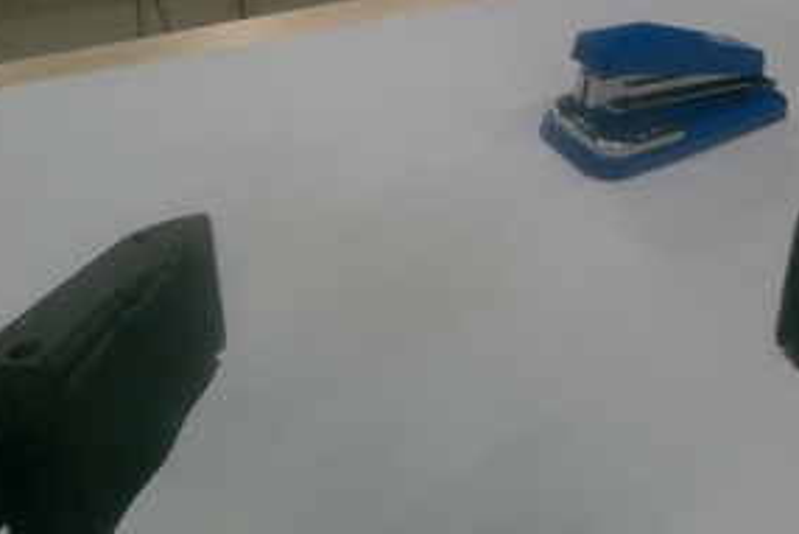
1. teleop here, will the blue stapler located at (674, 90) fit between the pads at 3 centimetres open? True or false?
False
